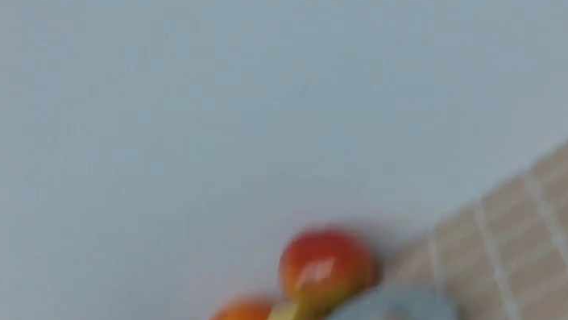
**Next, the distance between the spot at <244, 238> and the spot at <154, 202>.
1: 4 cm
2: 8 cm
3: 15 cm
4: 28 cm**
2

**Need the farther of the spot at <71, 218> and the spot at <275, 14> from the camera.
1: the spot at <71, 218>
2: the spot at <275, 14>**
1

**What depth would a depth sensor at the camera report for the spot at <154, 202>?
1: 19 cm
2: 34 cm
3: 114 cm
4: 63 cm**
4

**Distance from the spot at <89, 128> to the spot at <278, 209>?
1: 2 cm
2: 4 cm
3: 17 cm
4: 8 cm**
3

